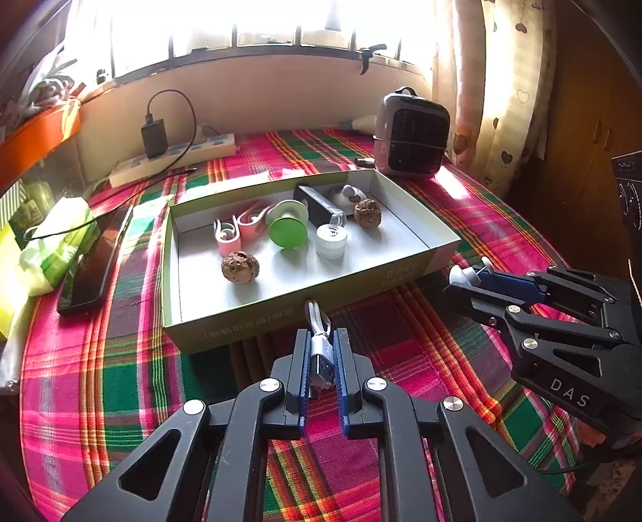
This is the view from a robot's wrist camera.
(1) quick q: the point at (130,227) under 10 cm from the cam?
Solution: No.
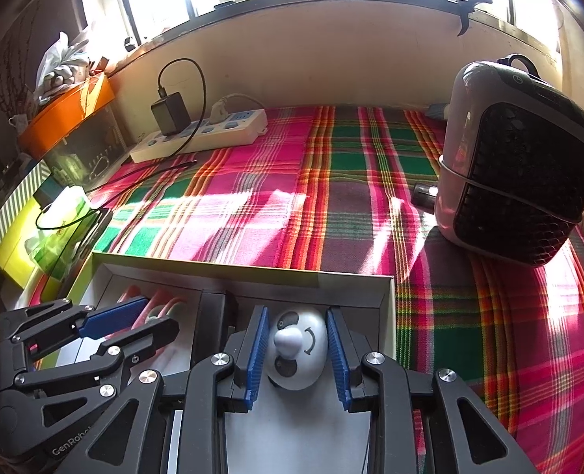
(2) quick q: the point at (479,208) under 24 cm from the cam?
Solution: Yes.
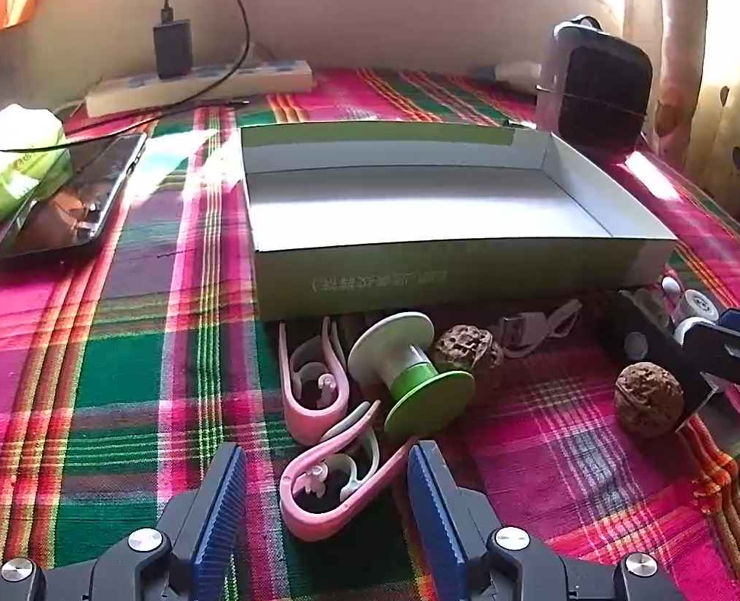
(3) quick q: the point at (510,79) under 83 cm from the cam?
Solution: Yes.
